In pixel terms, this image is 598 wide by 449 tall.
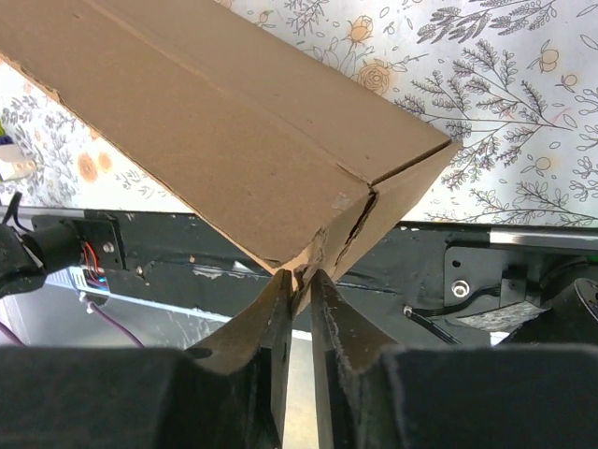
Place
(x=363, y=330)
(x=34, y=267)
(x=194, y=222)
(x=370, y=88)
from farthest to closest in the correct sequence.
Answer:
(x=34, y=267), (x=194, y=222), (x=370, y=88), (x=363, y=330)

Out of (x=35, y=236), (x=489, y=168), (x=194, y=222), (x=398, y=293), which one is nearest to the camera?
(x=489, y=168)

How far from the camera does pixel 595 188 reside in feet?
0.876

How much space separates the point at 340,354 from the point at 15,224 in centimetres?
68.2

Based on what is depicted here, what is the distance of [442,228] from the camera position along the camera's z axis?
1.067 ft

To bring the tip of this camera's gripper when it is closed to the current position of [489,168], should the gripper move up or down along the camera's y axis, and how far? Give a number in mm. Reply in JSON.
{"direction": "up", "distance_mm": 61}

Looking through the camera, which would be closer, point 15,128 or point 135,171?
point 135,171

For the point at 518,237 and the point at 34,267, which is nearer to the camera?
the point at 518,237

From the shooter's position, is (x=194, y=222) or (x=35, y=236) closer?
(x=194, y=222)

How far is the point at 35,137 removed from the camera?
57.0cm

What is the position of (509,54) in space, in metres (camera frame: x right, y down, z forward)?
(0.142, -0.114, 0.270)

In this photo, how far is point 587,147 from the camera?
10.35 inches

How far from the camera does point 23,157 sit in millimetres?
591

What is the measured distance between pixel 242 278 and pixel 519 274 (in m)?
0.270

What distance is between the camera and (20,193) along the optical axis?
61.6 centimetres

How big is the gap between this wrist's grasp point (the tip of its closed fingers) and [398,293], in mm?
229

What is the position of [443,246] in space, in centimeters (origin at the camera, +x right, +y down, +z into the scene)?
(11.8, 1.8, 32.8)

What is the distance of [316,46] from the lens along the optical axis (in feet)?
1.096

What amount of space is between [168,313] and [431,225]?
361 millimetres

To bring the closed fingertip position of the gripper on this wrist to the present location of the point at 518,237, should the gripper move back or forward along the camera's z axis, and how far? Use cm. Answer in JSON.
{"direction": "forward", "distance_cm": 14.9}

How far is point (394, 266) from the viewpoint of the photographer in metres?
0.352

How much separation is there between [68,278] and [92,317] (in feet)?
0.235

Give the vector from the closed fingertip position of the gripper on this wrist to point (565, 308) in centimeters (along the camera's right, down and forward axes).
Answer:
(12.3, 1.9, 3.5)

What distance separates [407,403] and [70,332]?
775 millimetres

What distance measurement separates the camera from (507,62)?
27.2 cm

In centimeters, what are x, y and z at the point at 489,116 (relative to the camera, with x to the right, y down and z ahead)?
(13.6, -7.7, 28.6)

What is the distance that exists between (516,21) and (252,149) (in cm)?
22.0
